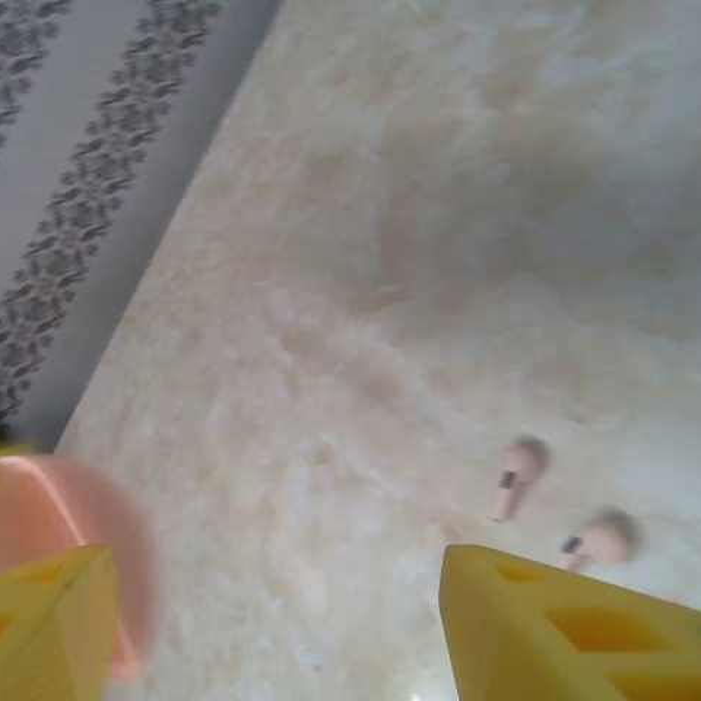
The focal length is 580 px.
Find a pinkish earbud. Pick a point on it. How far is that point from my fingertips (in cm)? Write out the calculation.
Where the fingertips would meet: pixel (280, 573), depth: about 9.3 cm
Pinkish earbud: pixel (605, 541), depth: about 20.9 cm
Ahead = object depth - fingertip depth = 20.9 - 9.3 = 11.6 cm
Right of the fingertips: about 12.0 cm
Down from the fingertips: about 3.3 cm
Total distance = sqrt(ahead^2 + right^2 + down^2) = sqrt(11.6^2 + 12.0^2 + 3.3^2) = 17.0 cm
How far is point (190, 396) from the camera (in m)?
0.470
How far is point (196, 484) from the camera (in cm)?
42.3
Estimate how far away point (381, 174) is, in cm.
38.4
